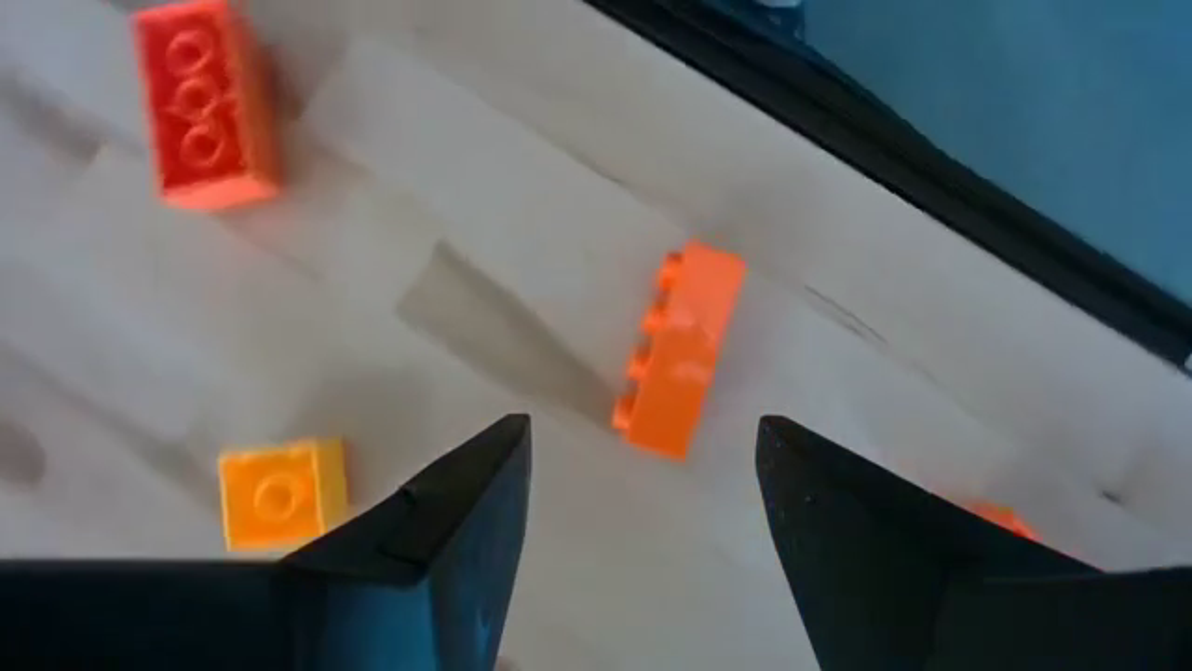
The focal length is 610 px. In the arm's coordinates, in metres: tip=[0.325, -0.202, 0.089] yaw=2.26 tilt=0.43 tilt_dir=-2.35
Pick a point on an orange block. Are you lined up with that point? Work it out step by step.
Orange block: at (678, 349)
Going straight down, the gripper lands at: (645, 423)
Error right in the image ≈ 0.011 m
Error up in the image ≈ 0.022 m
Image right, in the arm's axes = (cos(yaw), sin(yaw)) = (cos(2.26), sin(2.26)) = (-0.636, 0.772)
Image up, in the arm's axes = (-sin(yaw), cos(yaw)) = (-0.772, -0.636)
Move = error right × image right + error up × image up = 0.011 × (-0.636, 0.772) + 0.022 × (-0.772, -0.636) = (-0.024, -0.005) m
Goal = tip + move = (0.325, -0.202) + (-0.024, -0.005) = (0.301, -0.207) m
Length of the move = √((-0.024)² + (-0.005)²) = 0.025 m
Lined up (within 0.02 m)? 0.025 ≥ 0.02, so no
